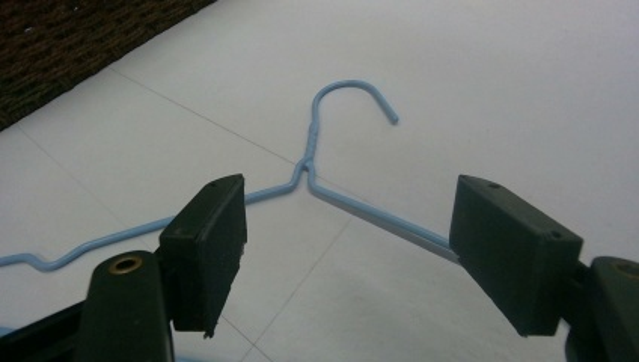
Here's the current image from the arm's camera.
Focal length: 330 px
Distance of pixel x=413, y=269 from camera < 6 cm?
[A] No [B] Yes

[A] No

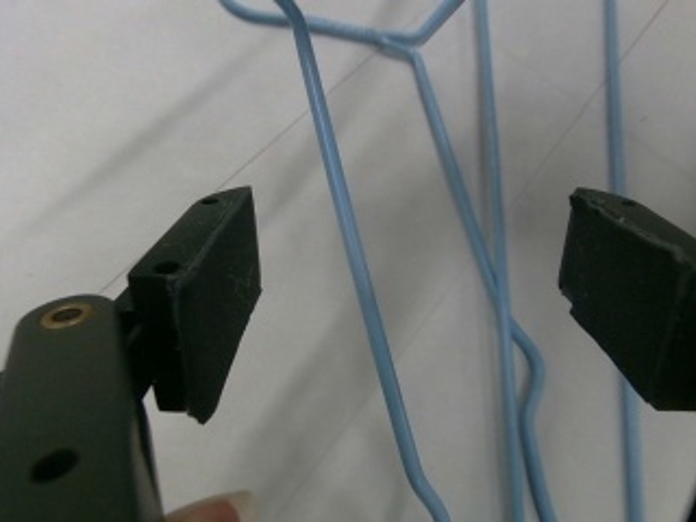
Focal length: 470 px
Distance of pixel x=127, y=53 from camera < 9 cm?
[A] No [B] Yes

[A] No

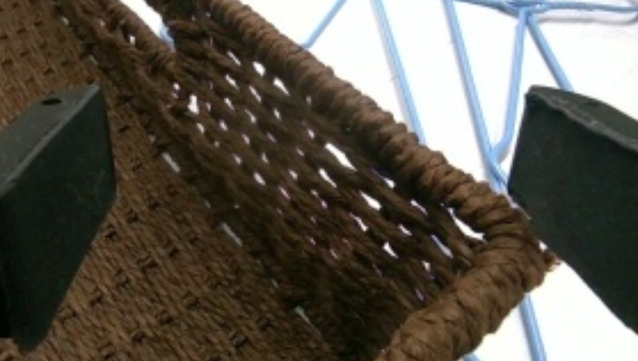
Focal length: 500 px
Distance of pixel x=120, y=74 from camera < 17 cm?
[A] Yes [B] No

[B] No

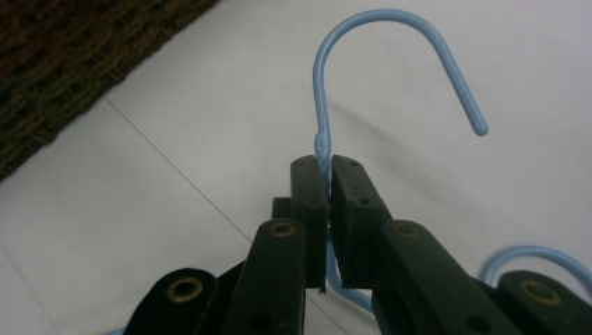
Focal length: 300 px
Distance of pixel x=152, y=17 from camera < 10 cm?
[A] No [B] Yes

[A] No

